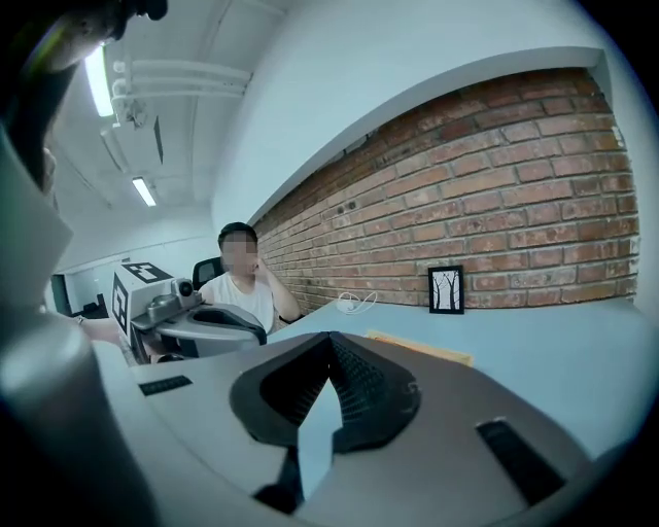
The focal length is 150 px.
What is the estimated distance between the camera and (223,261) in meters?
0.721

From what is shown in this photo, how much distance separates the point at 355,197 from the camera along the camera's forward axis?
0.635 meters

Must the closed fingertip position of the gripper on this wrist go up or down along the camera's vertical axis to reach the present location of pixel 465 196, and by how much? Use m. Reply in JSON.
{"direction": "up", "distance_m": 0.234}

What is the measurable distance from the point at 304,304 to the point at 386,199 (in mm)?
909

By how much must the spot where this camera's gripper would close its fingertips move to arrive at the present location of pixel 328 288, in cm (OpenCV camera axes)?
(1.5, 12.7, 77.6)

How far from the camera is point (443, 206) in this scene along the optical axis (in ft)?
1.338

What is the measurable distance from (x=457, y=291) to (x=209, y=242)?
4.988 meters

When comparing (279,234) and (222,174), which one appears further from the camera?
(222,174)

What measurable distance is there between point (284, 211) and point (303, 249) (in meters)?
0.324

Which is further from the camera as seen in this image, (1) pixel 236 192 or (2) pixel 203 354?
(1) pixel 236 192

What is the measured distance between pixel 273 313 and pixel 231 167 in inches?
70.15

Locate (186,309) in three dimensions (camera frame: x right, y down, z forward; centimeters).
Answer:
(-16.5, 6.1, 14.1)

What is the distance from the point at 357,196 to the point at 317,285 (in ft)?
1.905

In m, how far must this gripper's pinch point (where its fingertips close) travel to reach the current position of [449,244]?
0.508

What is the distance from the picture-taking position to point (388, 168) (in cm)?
50.3

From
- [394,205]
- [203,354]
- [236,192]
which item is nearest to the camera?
[203,354]

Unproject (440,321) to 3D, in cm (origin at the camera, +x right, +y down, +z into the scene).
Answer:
(34.6, 19.8, 39.9)

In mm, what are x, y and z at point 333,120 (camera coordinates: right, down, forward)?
(20, -497, 459)

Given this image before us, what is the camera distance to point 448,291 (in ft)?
1.370

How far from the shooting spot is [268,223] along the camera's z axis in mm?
1315

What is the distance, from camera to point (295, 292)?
3.925 feet

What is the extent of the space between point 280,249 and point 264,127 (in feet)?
2.984

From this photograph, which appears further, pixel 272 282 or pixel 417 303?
pixel 272 282

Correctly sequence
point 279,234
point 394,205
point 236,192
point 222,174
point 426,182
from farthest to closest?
point 222,174 > point 236,192 > point 279,234 > point 394,205 > point 426,182

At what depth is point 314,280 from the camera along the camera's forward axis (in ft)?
3.179

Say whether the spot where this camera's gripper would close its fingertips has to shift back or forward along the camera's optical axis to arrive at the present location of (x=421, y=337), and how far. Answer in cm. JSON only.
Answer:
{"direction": "forward", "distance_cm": 26.1}

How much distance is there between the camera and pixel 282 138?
0.696m
